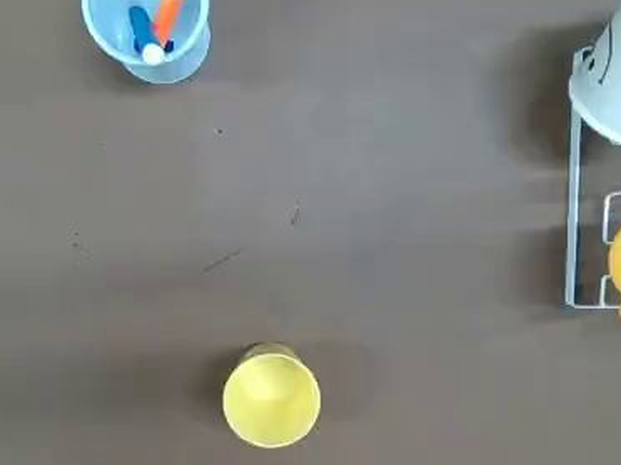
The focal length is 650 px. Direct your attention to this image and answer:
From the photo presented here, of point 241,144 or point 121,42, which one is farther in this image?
point 241,144

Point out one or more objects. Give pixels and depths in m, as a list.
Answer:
- yellow cup (271, 399): 0.526 m

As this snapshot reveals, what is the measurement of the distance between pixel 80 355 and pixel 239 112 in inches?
10.23

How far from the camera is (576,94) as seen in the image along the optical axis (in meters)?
0.50

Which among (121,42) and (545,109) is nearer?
(121,42)

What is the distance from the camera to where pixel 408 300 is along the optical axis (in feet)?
1.92

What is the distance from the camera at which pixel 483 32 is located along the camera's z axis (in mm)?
573

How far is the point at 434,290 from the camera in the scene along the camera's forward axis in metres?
0.58

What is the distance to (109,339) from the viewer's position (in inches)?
22.35

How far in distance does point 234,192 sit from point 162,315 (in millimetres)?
128

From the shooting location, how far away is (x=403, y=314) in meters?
0.58

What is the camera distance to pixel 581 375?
0.60 meters

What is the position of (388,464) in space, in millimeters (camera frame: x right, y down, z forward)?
(71, 215, 593)

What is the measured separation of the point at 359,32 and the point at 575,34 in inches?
7.33

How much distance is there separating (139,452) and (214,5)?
0.40 metres

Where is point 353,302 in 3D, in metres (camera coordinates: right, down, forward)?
(0.037, 0.063, 0.581)

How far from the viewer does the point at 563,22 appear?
57.8 cm

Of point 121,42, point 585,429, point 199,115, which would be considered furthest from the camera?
point 585,429
